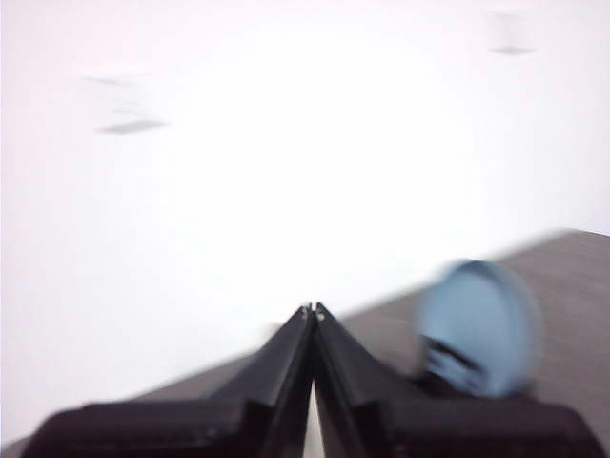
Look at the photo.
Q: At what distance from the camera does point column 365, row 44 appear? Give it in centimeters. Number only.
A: 83.3
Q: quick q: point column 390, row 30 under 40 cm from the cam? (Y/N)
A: N
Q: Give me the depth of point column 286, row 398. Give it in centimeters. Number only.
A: 8.4
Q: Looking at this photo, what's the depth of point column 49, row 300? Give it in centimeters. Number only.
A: 71.1
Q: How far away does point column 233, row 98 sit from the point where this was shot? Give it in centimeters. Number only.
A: 75.3
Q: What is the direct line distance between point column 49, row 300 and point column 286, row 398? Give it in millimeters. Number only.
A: 762
